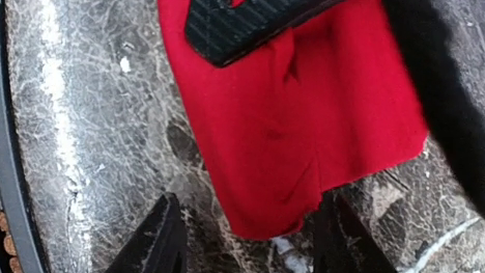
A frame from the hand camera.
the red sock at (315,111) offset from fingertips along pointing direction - 3.9 centimeters
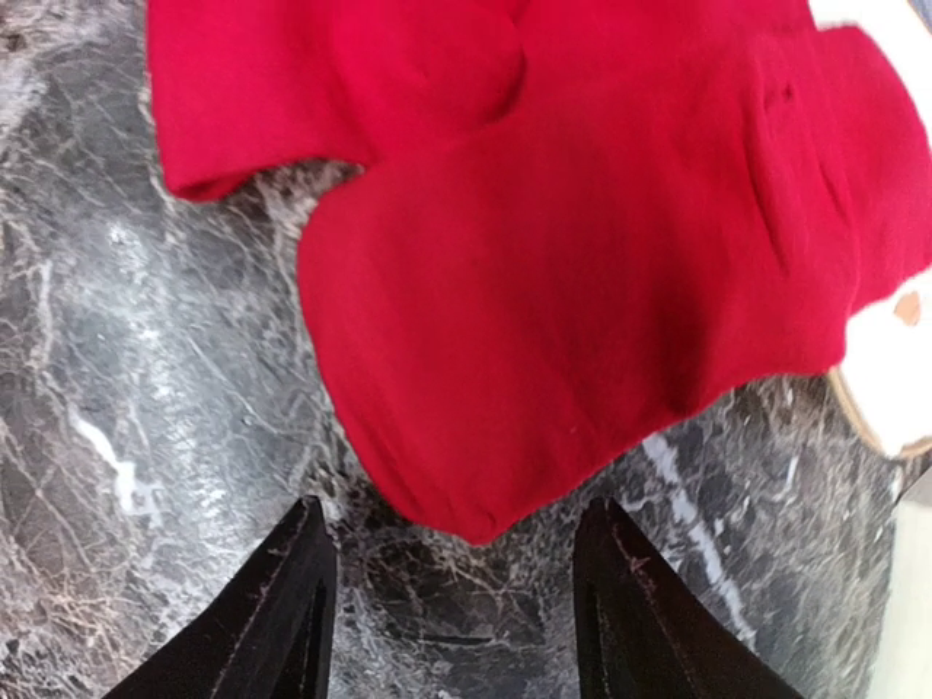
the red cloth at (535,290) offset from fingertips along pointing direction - 3.5 centimeters
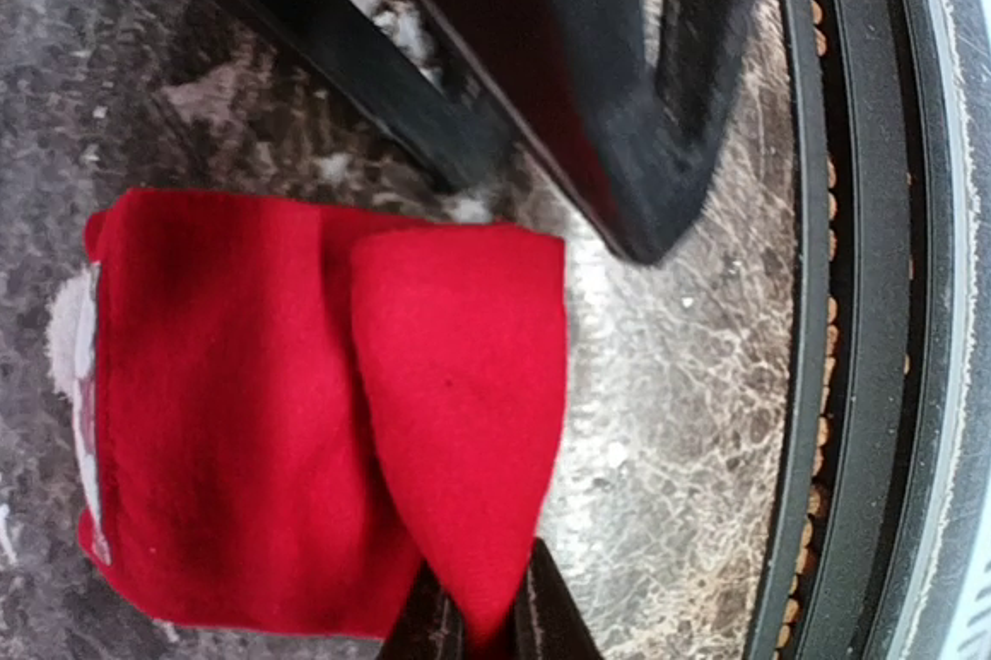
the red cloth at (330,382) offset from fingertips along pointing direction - 1.7 centimeters
